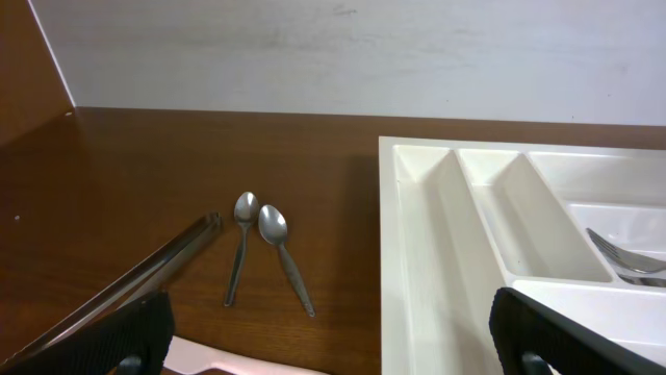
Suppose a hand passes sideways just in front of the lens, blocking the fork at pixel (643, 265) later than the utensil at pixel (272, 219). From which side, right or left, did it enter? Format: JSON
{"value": "left"}
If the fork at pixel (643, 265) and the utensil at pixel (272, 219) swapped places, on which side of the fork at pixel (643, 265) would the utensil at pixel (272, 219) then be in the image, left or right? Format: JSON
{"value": "right"}
